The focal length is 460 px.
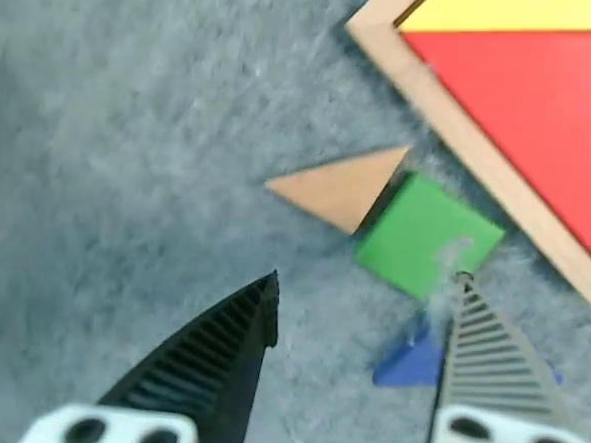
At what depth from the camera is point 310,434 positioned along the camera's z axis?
0.643 feet

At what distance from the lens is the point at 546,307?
162 millimetres

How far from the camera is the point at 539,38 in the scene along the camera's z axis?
4.96 inches

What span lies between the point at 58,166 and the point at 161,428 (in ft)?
0.430

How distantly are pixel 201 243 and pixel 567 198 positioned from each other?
0.406 feet

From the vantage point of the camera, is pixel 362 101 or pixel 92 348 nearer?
pixel 362 101

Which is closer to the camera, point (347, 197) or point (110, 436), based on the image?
point (110, 436)

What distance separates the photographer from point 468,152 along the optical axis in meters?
0.140

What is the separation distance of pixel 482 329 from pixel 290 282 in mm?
86

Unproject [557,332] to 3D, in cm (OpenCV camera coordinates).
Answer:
(9.3, 3.9, 16.4)

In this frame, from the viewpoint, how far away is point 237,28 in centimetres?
14.6

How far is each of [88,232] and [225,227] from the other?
0.056 m

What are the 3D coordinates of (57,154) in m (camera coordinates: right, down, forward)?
(-0.089, -0.025, 0.171)

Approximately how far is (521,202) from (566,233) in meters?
0.017

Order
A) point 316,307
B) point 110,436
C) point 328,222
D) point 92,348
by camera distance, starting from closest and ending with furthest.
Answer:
point 110,436 < point 328,222 < point 316,307 < point 92,348

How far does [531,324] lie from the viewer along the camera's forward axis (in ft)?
0.541

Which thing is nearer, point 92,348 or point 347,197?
point 347,197

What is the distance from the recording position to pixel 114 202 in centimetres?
17.4

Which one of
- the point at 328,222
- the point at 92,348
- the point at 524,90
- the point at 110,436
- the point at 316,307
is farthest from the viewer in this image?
the point at 92,348

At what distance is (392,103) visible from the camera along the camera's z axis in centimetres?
14.7

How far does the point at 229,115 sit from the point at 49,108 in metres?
0.067

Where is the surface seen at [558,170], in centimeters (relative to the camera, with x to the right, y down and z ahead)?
(7.8, -1.5, 13.7)

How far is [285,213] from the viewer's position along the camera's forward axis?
0.540ft
